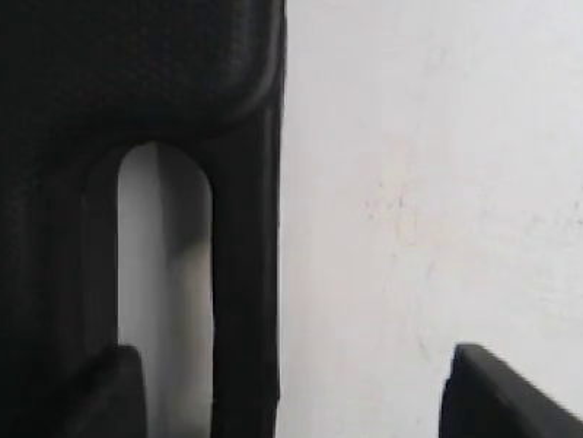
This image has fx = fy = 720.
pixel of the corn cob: corn cob not visible
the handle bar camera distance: 13.8 cm
